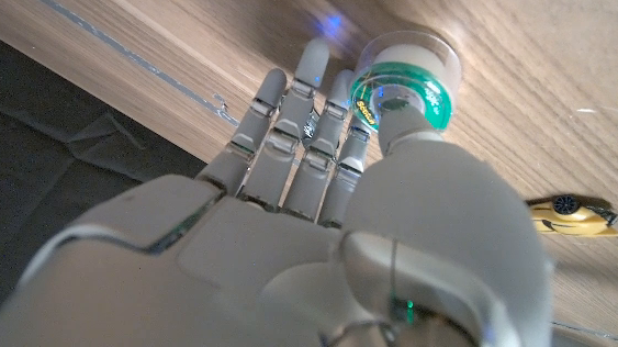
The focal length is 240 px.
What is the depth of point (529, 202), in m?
0.191
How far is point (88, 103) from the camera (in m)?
0.483
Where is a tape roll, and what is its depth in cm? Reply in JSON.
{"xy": [409, 81], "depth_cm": 10.7}
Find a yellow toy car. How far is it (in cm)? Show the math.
Location: (572, 215)
Edge pixels: (572, 193), (572, 235)
Span in pixels = 235 - 193 = 42 px
Actual span ~ 2.8 cm
Depth = focal length * actual span / span in pixels = 240 * 2.8 / 42 = 16.0 cm
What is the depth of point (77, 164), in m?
0.454
